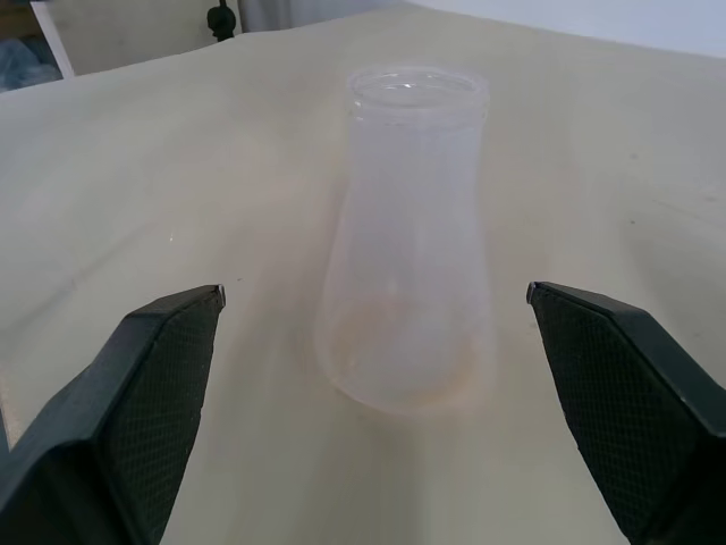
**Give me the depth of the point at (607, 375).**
That's 7.2 cm.

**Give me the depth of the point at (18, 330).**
That's 23.4 cm.

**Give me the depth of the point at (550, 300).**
That's 9.3 cm.

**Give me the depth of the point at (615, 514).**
That's 7.2 cm.

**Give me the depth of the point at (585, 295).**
That's 8.4 cm.

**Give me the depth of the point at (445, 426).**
That's 18.2 cm.

